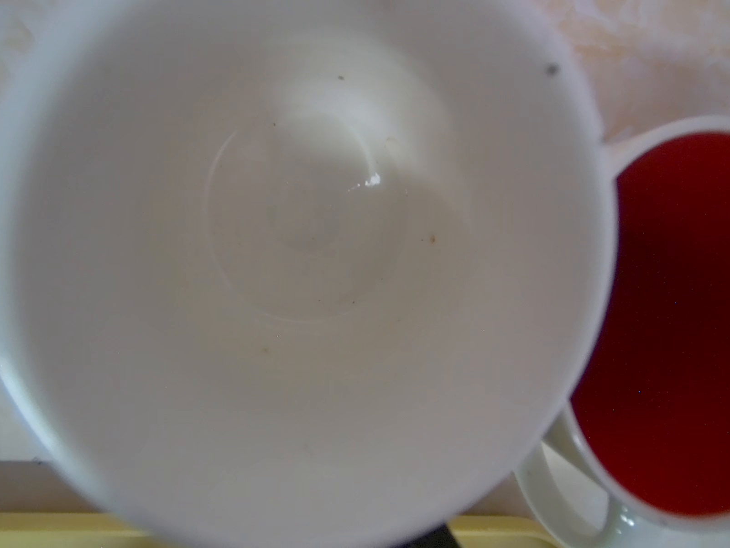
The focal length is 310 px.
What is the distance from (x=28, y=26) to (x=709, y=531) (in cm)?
25.5

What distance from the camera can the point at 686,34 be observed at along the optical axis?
0.158 m

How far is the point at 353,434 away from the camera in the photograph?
70mm

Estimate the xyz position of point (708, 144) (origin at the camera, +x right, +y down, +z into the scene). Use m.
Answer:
(0.078, -0.027, 0.070)

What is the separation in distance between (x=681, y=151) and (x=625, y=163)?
0.023m

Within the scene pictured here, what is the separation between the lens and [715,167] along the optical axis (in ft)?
0.252

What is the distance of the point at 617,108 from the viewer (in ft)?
0.504

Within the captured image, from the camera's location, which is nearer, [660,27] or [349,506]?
[349,506]

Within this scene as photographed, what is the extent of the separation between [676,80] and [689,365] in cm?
14.5

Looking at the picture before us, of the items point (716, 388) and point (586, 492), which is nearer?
point (716, 388)

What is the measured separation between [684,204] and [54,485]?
0.788 ft

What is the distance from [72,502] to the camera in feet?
0.399

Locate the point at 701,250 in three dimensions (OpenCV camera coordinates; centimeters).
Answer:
(10.4, -0.7, 9.7)

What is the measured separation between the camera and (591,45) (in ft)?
0.493

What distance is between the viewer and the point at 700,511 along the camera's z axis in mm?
72

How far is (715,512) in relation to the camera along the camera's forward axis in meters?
0.072

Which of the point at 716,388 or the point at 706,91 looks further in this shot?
the point at 706,91
